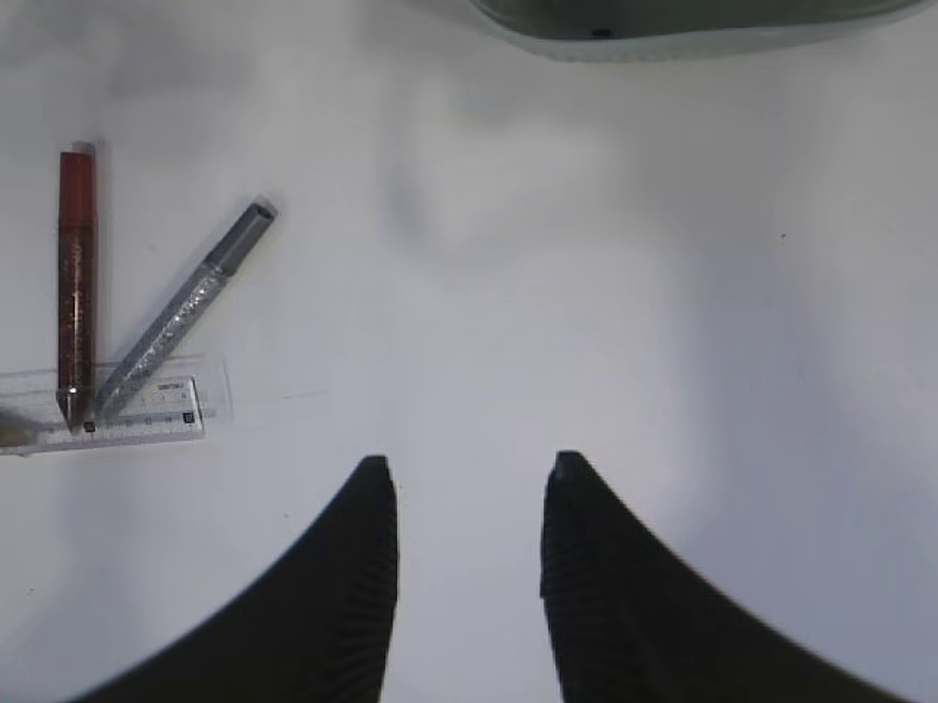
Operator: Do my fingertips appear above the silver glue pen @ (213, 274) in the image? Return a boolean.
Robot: False.
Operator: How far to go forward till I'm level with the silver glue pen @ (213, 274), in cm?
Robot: 19.9cm.
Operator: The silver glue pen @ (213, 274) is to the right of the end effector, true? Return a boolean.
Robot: False
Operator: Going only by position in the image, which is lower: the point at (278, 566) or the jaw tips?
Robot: The point at (278, 566).
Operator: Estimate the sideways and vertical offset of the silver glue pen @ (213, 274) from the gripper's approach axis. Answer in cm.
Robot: Left by 10.6cm and down by 3.7cm.
